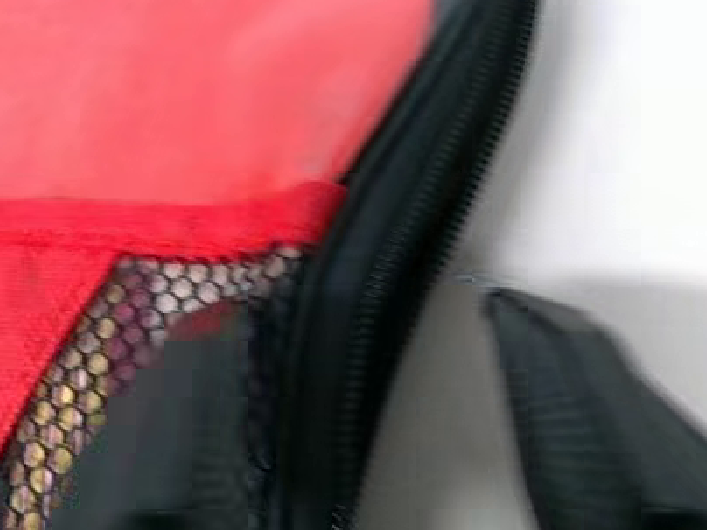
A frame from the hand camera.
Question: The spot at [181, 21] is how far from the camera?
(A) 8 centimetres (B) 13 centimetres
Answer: B

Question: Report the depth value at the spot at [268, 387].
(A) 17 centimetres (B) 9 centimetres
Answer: B

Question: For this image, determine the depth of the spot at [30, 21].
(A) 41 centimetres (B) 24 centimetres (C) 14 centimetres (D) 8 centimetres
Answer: C

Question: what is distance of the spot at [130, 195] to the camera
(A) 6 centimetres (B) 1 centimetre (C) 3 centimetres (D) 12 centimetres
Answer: D

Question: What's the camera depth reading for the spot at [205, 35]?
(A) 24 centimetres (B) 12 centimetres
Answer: B

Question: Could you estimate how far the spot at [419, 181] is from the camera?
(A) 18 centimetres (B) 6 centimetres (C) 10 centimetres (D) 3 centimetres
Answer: C

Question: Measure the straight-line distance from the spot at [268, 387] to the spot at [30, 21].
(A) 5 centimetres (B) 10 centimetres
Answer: B

